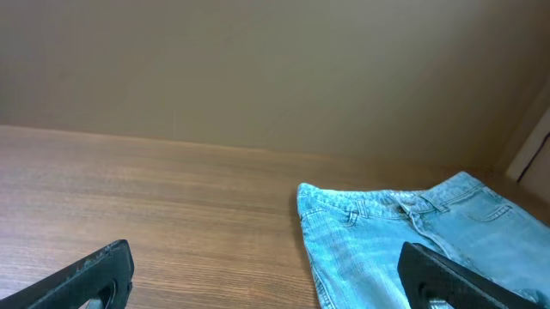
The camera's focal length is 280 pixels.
### Does the waistband lie left or right of the jaws?
right

### Give the depth of the waistband relative to the camera. I need it in cm. No need to be exact.
around 47 cm

